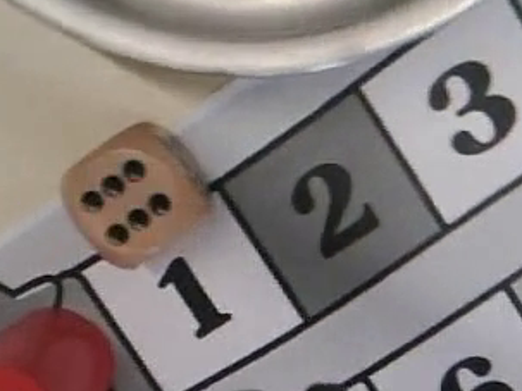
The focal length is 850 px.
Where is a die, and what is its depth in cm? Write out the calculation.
Location: (135, 193)
Edge pixels: (100, 145), (169, 242)
Span in the image = √((169 − 100)² + (242 − 145)²) = 119 px
Physical span ≈ 2.8 cm
Depth = focal length × physical span / span in the image = 850 × 2.8 / 119 = 20.0 cm
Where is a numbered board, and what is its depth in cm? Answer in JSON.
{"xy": [521, 226], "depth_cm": 23.0}
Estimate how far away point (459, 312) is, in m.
0.235
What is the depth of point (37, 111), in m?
0.231
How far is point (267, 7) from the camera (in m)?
0.220
